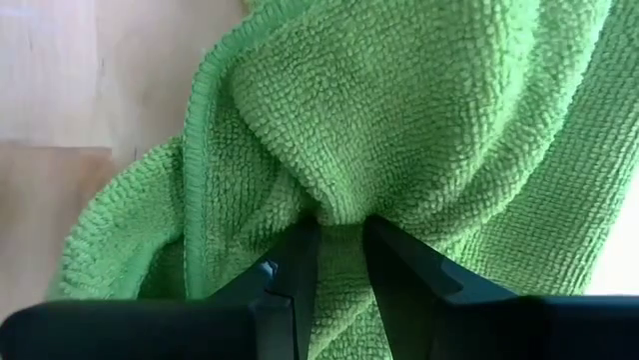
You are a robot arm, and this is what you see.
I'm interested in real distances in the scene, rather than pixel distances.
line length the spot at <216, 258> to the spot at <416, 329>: 6.1 cm
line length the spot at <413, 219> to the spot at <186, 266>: 7.1 cm
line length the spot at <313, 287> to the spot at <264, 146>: 4.2 cm
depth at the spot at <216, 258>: 10.0 cm
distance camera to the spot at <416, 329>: 7.0 cm
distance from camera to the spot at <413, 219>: 9.9 cm
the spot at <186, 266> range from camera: 9.9 cm
